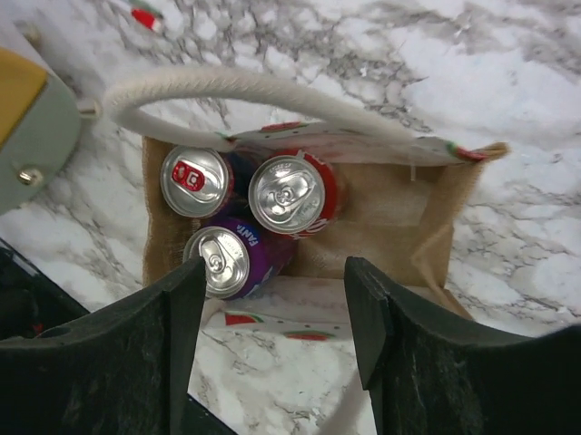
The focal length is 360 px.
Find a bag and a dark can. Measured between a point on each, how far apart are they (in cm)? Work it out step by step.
Bag: pixel (410, 183), depth ≈ 33.3 cm
Dark can: pixel (204, 181), depth ≈ 23.9 cm
Offset across the image ≈ 16.9 cm
Depth offset = 33.3 - 23.9 = 9.4 cm
Distance = sqrt(offset across the image^2 + depth offset^2) = sqrt(16.9^2 + 9.4^2) = 19.3 cm
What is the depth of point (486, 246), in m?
0.323
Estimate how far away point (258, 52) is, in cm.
36.1
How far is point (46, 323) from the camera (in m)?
0.448
